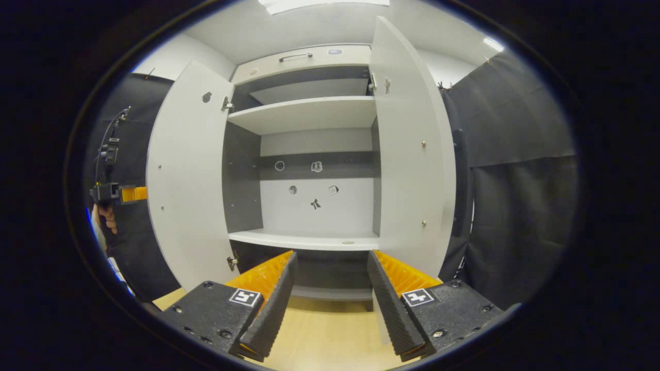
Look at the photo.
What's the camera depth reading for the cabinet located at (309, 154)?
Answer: 68.0 cm.
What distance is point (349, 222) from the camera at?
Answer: 69.1 cm.
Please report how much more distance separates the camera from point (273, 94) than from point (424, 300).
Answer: 48.3 cm.
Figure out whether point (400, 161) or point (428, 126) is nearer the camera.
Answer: Point (428, 126).
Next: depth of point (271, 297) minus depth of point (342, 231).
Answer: -62.2 cm.
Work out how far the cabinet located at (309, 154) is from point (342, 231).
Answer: 39.7 cm.
